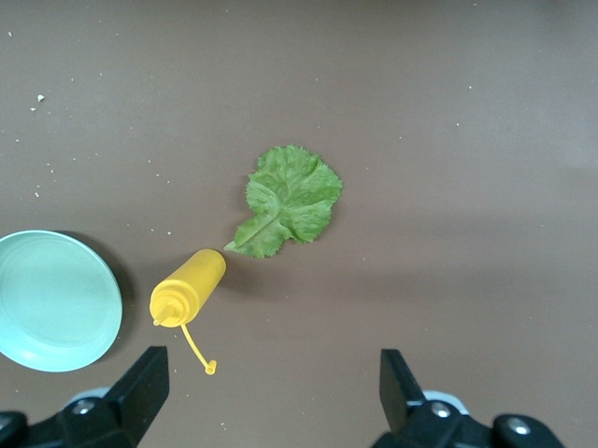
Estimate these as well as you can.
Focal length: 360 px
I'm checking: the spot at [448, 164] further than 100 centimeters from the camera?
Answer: no
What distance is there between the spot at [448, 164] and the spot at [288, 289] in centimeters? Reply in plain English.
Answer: Just about 27 centimeters.
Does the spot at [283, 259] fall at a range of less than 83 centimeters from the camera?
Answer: yes
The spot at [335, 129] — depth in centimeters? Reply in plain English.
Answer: 45 centimeters, roughly.
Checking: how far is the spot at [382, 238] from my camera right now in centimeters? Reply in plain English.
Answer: 48 centimeters or so.
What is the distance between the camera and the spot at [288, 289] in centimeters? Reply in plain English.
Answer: Roughly 49 centimeters.
